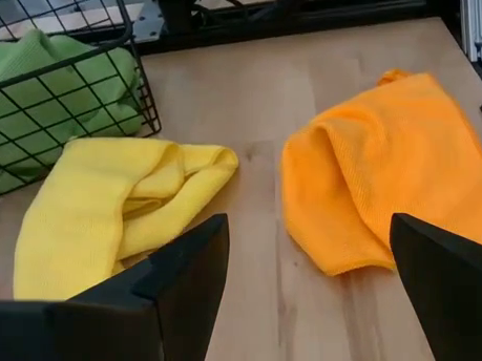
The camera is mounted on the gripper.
To reach the green towel at pixel column 9, row 60, which vertical direction in the picture must the orange cloth at pixel column 385, row 157 travel?
Up
Horizontally in the image, is the yellow microfiber towel at pixel column 129, row 187 on the left or the right of the green towel at pixel column 9, row 60?
Right
Determine whether the green towel at pixel column 9, row 60 is down or up from the yellow microfiber towel at pixel column 129, row 187 in the image.
Up
If the robot picked up the green towel at pixel column 9, row 60, which horizontal direction would it need to carry it to reach the orange cloth at pixel column 385, row 157?
Right
Is 0.39 m of forward travel too little to carry the fingertips to the point where they line up with the yellow microfiber towel at pixel column 129, row 187?
No
